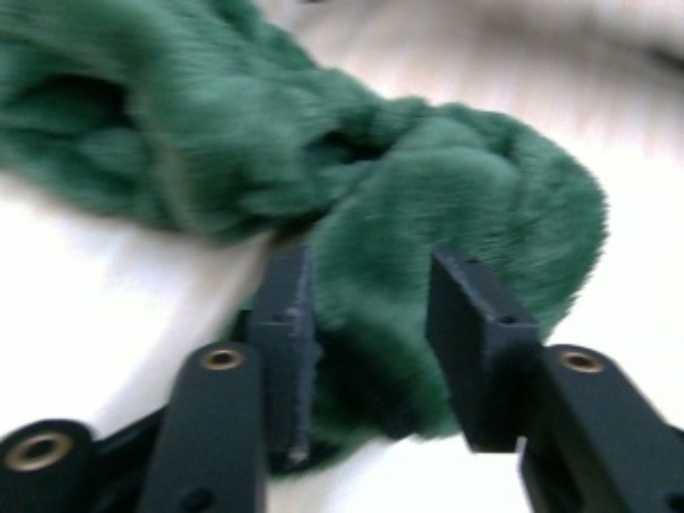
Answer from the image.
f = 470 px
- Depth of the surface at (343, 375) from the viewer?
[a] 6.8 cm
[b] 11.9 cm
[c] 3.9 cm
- [b] 11.9 cm
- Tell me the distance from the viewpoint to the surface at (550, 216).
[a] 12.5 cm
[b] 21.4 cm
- [a] 12.5 cm
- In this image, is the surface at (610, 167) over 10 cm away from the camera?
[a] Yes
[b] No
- [a] Yes
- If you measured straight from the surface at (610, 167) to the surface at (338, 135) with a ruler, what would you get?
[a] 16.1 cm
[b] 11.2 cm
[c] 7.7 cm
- [a] 16.1 cm
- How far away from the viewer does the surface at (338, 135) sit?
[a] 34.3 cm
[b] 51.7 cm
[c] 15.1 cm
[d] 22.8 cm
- [c] 15.1 cm
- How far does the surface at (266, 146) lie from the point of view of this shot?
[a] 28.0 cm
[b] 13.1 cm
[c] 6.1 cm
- [b] 13.1 cm
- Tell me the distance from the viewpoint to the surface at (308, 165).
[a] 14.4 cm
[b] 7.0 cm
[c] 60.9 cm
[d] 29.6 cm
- [a] 14.4 cm
